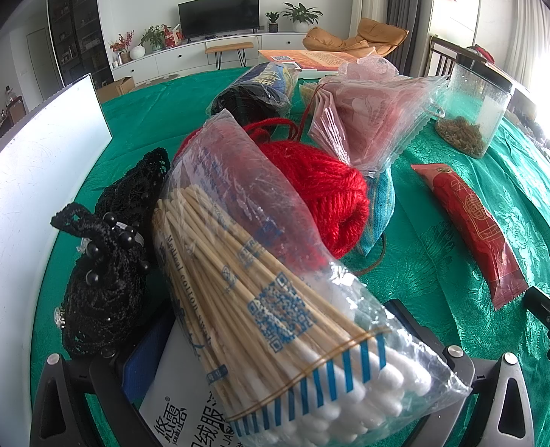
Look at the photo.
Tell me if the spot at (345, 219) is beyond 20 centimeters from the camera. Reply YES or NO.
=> NO
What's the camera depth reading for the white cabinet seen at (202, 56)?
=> about 194.9 centimeters
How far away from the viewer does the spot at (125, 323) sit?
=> about 6.4 centimeters
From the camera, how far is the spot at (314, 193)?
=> about 7.8 centimeters
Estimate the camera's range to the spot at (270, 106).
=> about 15.8 centimeters
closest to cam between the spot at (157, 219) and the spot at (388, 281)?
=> the spot at (157, 219)
